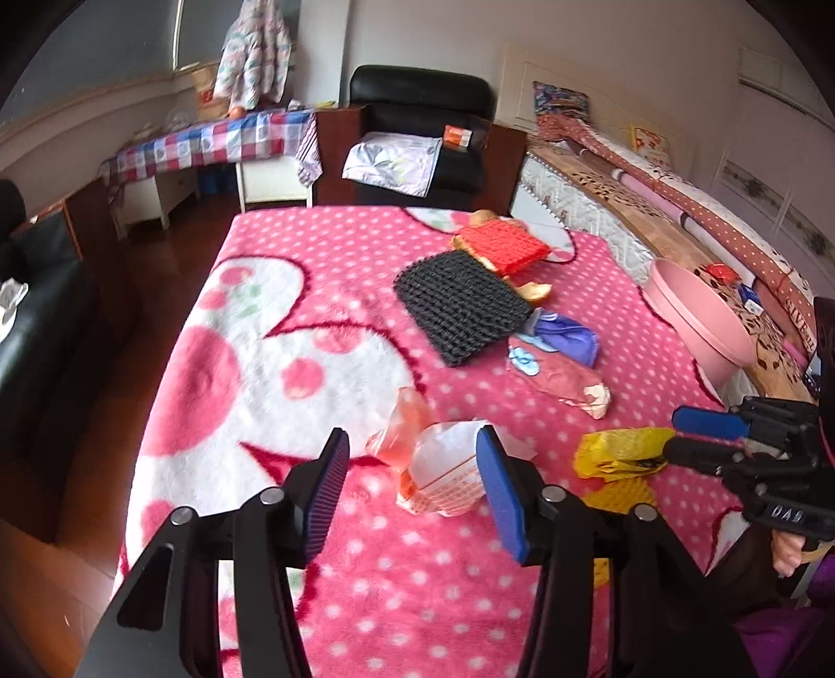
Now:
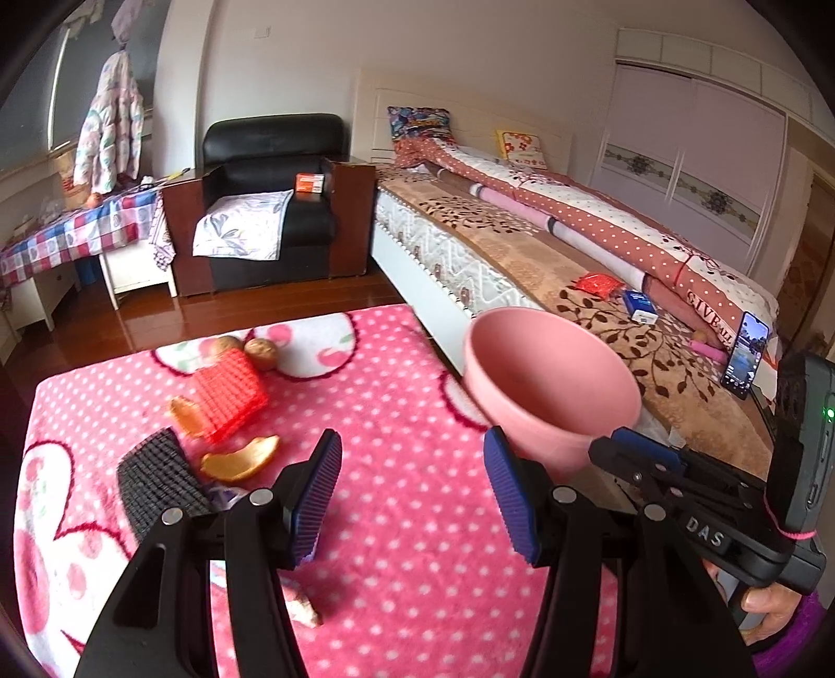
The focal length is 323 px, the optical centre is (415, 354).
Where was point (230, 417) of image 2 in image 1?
[524, 256]
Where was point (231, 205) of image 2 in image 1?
[384, 139]
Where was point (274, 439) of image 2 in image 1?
[547, 286]
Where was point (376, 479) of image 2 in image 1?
[614, 333]
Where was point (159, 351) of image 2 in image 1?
[409, 209]
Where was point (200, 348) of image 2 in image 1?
[453, 216]
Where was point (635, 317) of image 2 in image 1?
[747, 305]
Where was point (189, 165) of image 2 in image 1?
[334, 99]
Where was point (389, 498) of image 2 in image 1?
[624, 347]
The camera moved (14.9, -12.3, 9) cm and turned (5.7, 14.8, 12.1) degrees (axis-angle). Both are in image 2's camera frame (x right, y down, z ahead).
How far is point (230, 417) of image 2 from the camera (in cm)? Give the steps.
In image 1: (524, 256)
Lens distortion: too large to triangulate
Depth by eye ≈ 21.3 cm
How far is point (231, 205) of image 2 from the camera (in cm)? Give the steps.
In image 1: (384, 139)
Lens distortion: too large to triangulate
Depth by eye ≈ 111.3 cm
